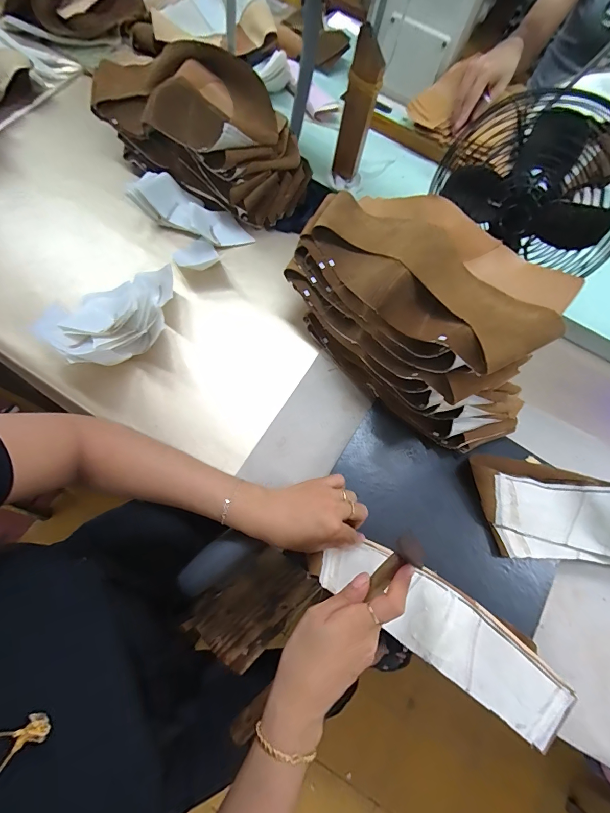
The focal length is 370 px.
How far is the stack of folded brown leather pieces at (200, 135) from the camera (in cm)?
60.2
